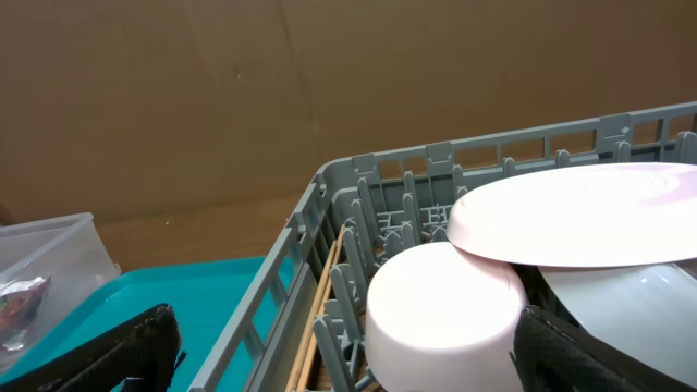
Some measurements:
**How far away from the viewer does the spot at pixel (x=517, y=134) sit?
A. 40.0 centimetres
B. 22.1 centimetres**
A

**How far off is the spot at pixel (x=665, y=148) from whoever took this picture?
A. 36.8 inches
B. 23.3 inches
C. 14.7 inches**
C

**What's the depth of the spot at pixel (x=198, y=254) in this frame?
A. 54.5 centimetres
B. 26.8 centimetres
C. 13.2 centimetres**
A

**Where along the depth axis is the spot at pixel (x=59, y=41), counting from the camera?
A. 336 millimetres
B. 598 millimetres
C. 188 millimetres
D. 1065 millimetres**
B

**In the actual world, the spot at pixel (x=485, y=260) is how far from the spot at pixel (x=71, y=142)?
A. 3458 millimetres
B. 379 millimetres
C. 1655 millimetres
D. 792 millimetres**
D

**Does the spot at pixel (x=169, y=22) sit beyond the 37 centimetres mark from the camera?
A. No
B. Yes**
B

